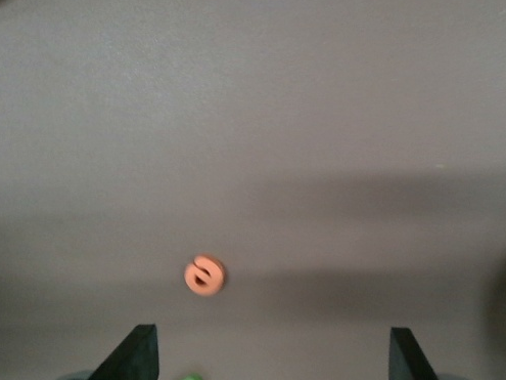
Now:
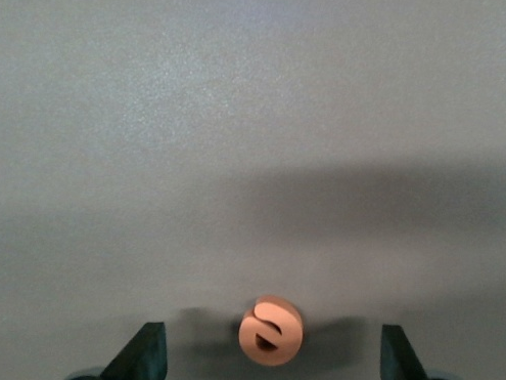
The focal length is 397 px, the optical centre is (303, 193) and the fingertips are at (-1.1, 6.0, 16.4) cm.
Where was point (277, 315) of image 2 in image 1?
[208, 265]
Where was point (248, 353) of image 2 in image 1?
[190, 285]
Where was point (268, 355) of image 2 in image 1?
[201, 288]
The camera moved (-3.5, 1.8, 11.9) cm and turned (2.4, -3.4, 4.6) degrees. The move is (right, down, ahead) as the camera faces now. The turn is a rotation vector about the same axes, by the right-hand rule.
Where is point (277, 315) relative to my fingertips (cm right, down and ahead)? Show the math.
Same point in image 1: (208, 265)
Lens distortion: small
Corrected for the turn = (208, 265) rotated by (-2.4, 3.4, -4.6) degrees = (239, 288)
Shift in x = 239 - 277 = -38 px
Pixels from centre = 239 - 303 = -64 px
Depth = (focal length * move right - pixels from centre * move ahead) / shift = (397 * (-3.5) - (-64) * 11.9) / (-38) = (-1389.5 - (-761.6)) / (-38) = -627.9 / (-38) = 16.5 cm
Right of the camera = (x - centre x) * depth / focal length = (277 - 303) * 16.5 / 397 = -1.1 cm
Down from the camera = (y - centre y) * depth / focal length = (315 - 193) * 16.5 / 397 = 5.1 cm
Offset = (right, down, depth) - fingertips = (-1.1, 5.1, 16.5) - (-1.1, 6.0, 16.4) = (0.0, -0.9, 0.1) cm
If I closed now, would that point be between the fingertips? yes
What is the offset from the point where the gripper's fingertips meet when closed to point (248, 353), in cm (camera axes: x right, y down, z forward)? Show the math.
Same point in image 1: (190, 285)
Lens distortion: small
Corrected for the turn = (190, 285) rotated by (-2.4, 3.4, -4.6) degrees = (222, 309)
Shift in y = 309 - 353 = -44 px
Pixels from centre = 309 - 193 = 116 px
Depth = (focal length * move down - pixels from centre * move ahead) / shift = (397 * 1.8 - 116 * 11.9) / (-44) = (714.6 - 1380.4) / (-44) = -665.8 / (-44) = 15.1 cm
Right of the camera = (x - centre x) * depth / focal length = (248 - 303) * 15.1 / 397 = -2.1 cm
Down from the camera = (y - centre y) * depth / focal length = (353 - 193) * 15.1 / 397 = 6.1 cm
Offset = (right, down, depth) - fingertips = (-2.1, 6.1, 15.1) - (-1.1, 6.0, 16.4) = (-1.0, 0.1, -1.3) cm
If I closed now, would that point be between the fingertips? yes
